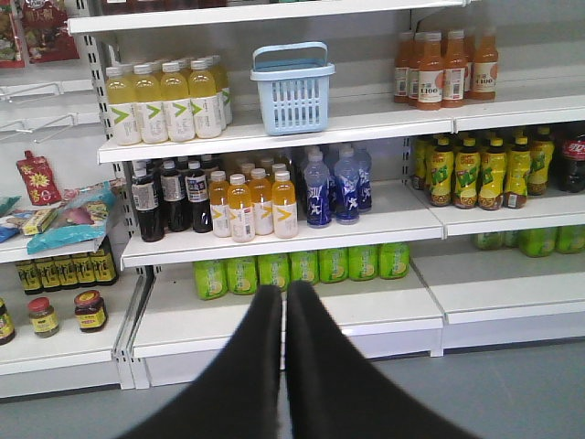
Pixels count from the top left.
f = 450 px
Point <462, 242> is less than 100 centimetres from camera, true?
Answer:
No
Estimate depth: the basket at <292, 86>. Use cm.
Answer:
About 105.4 centimetres
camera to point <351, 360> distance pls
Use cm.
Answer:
About 8.0 centimetres
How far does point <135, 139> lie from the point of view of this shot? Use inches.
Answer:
About 44.4 inches
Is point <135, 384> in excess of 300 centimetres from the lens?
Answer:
No
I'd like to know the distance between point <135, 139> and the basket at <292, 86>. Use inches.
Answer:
About 16.3 inches
